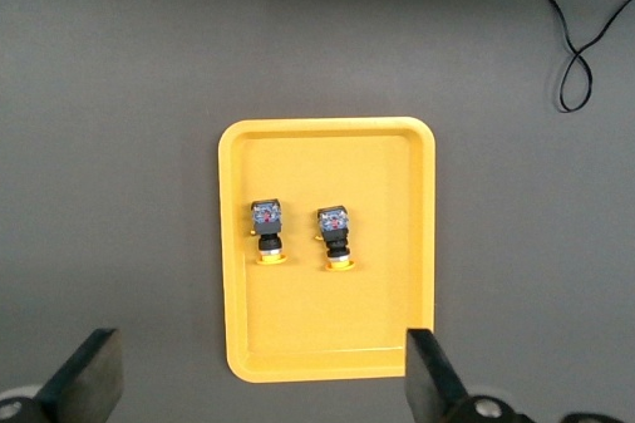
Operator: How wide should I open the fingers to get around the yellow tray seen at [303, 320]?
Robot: 0.260 metres
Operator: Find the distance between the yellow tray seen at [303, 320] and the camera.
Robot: 0.638 metres
